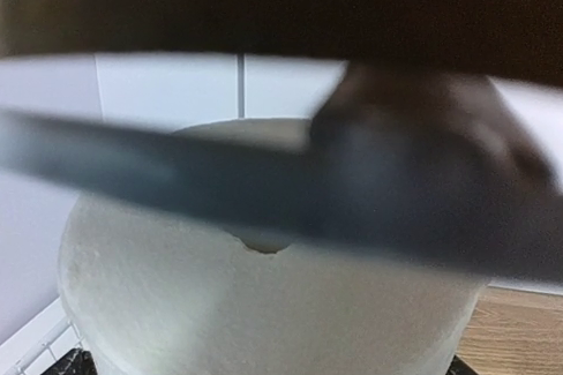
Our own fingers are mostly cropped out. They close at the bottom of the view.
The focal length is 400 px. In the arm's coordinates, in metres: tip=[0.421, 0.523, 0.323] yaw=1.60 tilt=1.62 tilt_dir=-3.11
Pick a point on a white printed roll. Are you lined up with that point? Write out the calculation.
White printed roll: pixel (263, 321)
Where the gripper would land, going straight down: below the image
Gap right in the image ~ 0.002 m
Gap up in the image ~ -0.022 m, after correcting for the viewing angle (in raw pixels, the point is above the landing spot)
Image right, in the arm's axes = (cos(yaw), sin(yaw)) = (cos(1.60), sin(1.60)) = (-0.029, 1.000)
Image up, in the arm's axes = (-sin(yaw), cos(yaw)) = (-1.000, -0.029)
Move = gap right * image right + gap up * image up = 0.002 * (-0.029, 1.000) + (-0.022) * (-1.000, -0.029) = (0.022, 0.003) m
Goal = tip + move = (0.421, 0.523) + (0.022, 0.003) = (0.443, 0.526) m
Length of the move = sqrt(0.022**2 + 0.003**2) = 0.022 m
Lined up (within 0.02 m)? 0.022 >= 0.02, so no
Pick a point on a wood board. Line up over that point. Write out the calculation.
Wood board: pixel (523, 338)
Where the gripper would land, going straight down: below the image
Gap right in the image ~ 0.146 m
Gap up in the image ~ 0.053 m
Image right, in the arm's axes = (cos(yaw), sin(yaw)) = (cos(1.60), sin(1.60)) = (-0.029, 1.000)
Image up, in the arm's axes = (-sin(yaw), cos(yaw)) = (-1.000, -0.029)
Move = gap right * image right + gap up * image up = 0.146 * (-0.029, 1.000) + 0.053 * (-1.000, -0.029) = (-0.057, 0.144) m
Goal = tip + move = (0.421, 0.523) + (-0.057, 0.144) = (0.364, 0.667) m
Length of the move = sqrt((-0.057)**2 + 0.144**2) = 0.155 m
Already lined up (within 0.02 m)? 0.155 >= 0.02, so no
